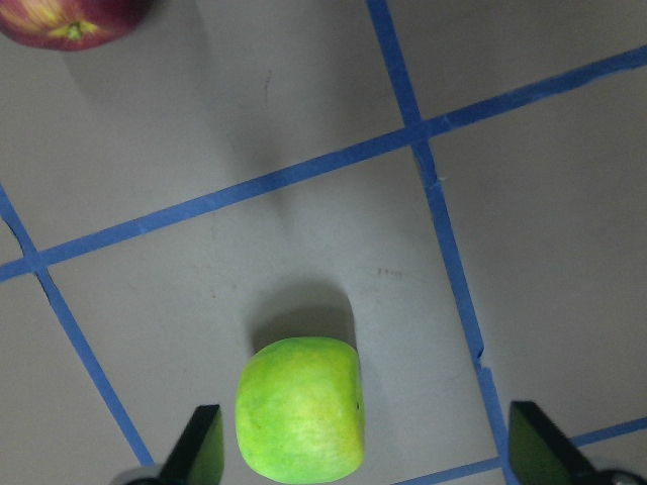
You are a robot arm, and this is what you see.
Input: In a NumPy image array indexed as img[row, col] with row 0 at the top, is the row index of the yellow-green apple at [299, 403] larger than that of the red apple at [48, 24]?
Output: yes
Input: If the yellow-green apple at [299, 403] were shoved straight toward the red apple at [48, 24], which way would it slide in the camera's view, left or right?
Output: left
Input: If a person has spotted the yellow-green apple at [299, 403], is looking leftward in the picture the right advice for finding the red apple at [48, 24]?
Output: yes
